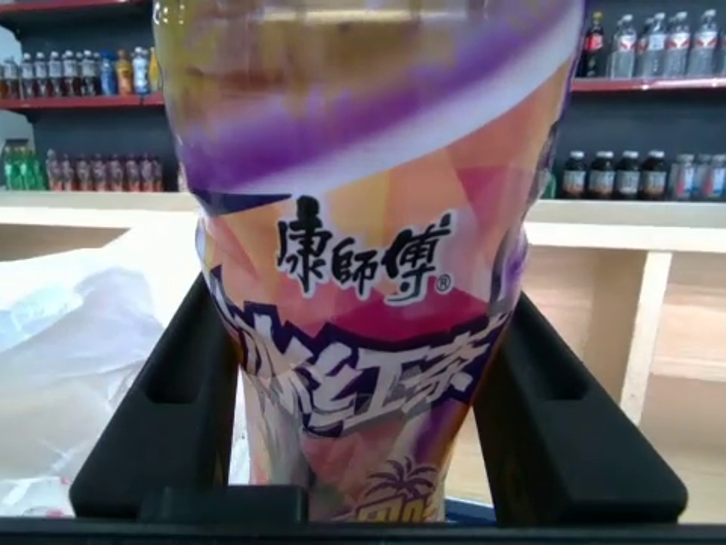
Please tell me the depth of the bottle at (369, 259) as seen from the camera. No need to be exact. 3 inches.
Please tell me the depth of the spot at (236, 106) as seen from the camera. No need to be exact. 2 inches.
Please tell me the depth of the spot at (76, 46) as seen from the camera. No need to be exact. 74 inches.
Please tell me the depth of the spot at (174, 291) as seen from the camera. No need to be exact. 15 inches.
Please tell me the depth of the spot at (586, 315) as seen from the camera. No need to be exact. 22 inches.
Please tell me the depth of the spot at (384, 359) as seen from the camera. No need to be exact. 3 inches.
